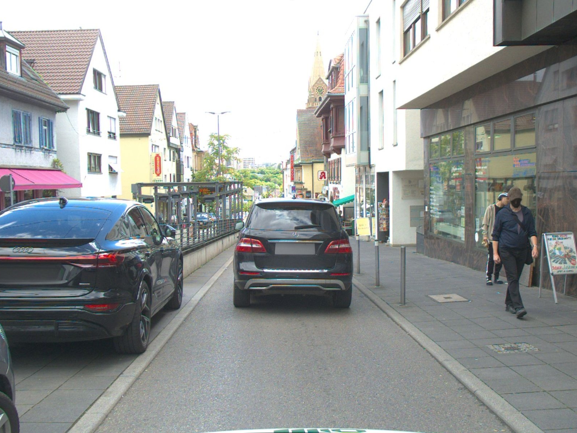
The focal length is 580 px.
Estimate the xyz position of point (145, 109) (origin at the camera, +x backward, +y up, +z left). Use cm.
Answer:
(-5772, 1013, 1416)

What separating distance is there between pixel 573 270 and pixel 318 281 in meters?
3.97

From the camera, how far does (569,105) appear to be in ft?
30.9

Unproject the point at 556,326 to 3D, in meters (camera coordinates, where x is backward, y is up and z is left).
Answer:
(-7.33, -1.32, -3.37)

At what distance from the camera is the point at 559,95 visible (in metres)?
9.55

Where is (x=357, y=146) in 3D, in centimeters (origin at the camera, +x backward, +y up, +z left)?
(-2812, 322, -333)

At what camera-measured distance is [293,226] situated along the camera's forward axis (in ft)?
28.5

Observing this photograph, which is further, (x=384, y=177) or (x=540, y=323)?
(x=384, y=177)

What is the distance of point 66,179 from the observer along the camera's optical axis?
3121 centimetres

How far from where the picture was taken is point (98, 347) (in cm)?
585

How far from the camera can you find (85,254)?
5459 millimetres

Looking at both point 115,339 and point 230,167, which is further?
point 230,167

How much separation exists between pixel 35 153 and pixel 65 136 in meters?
6.13

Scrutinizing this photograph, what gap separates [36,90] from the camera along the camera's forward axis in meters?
29.2

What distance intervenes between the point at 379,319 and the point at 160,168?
49.8 m

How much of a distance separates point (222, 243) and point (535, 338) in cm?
1629

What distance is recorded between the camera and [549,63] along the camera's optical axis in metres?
9.91

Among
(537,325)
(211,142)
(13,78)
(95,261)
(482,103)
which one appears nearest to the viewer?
(95,261)

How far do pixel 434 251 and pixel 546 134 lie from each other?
749cm

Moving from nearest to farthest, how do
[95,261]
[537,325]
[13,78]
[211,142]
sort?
1. [95,261]
2. [537,325]
3. [13,78]
4. [211,142]

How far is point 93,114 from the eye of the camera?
40505 millimetres

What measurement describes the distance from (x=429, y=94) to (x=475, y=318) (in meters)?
8.16

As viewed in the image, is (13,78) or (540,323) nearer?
(540,323)
